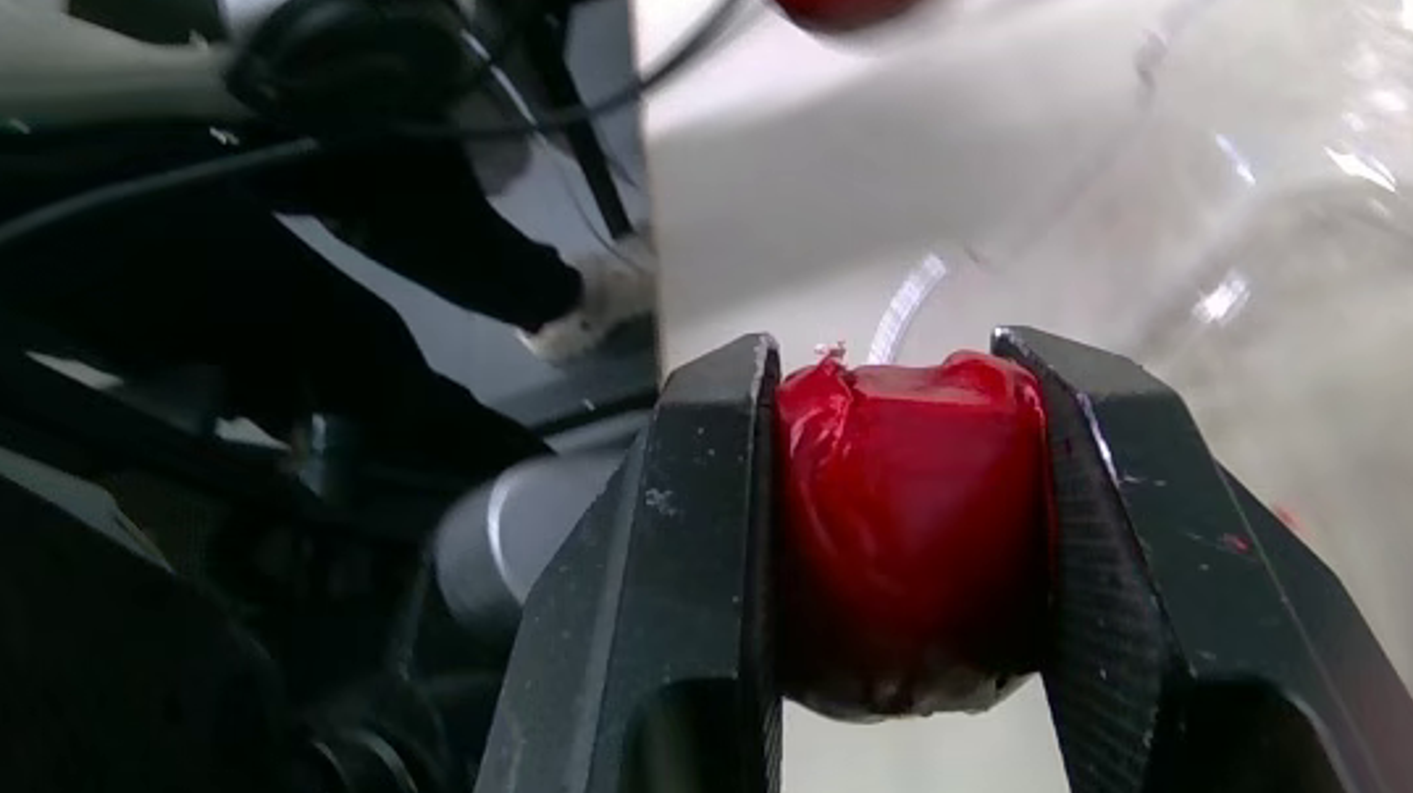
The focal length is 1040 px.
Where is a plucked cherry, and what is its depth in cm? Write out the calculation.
Position in the image: (910, 518)
Opposite edges: (916, 368), (916, 715)
Span in pixels = 715 − 368 = 347 px
Actual span ≈ 2.6 cm
Distance from the camera = focal length × actual span ÷ span in pixels = 1040 × 2.6 ÷ 347 = 7.8 cm
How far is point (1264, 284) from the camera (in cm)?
26.1
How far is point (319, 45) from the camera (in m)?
0.278
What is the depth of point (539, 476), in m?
0.487
